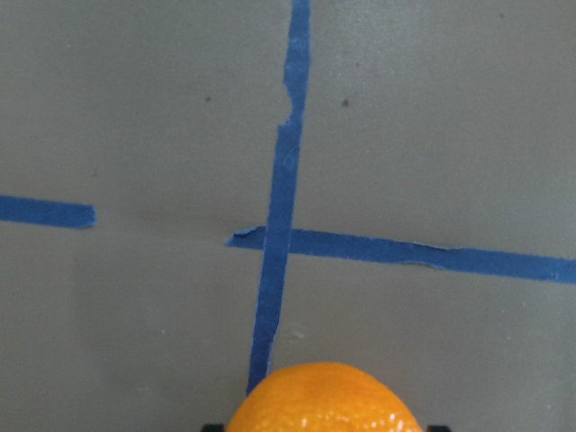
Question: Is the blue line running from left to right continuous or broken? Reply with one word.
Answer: Broken

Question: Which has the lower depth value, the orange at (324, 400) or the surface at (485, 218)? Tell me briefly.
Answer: I'd say the orange at (324, 400).

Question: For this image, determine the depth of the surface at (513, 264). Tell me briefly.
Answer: Depth: 16.7cm.

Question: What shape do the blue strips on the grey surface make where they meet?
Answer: The blue strips make a cross shape where they meet.

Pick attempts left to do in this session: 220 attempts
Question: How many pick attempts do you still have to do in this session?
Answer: 220 attempts

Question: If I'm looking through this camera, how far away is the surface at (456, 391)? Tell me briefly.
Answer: The depth is 16.6cm.

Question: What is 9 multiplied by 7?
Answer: 9 multiplied by 7 is 63.

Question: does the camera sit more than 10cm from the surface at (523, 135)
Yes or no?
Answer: Yes

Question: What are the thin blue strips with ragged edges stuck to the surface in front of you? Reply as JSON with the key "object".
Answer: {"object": "tape"}

